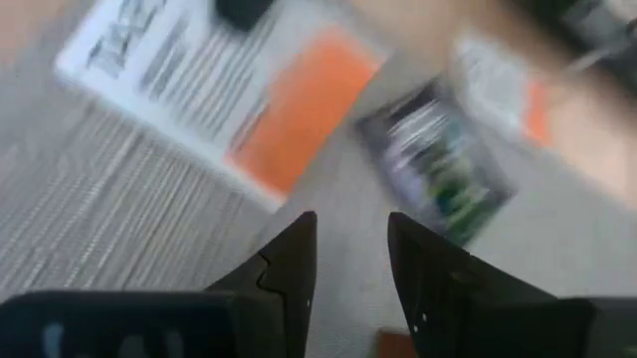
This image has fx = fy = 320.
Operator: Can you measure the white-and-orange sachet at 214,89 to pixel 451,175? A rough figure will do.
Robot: 5in
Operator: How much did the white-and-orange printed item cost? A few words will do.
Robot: Can't tell from the photo.
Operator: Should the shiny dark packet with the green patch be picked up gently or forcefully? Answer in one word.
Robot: Gently
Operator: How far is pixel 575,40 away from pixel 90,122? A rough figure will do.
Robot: 13in
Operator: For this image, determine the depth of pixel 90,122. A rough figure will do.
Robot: 4in
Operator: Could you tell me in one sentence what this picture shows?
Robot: A blurry close-up shows two black gripper fingers above a grey surface with a white-and-orange printed item, a shiny dark packet with a green patch, and another partly visible white-and-orange item.
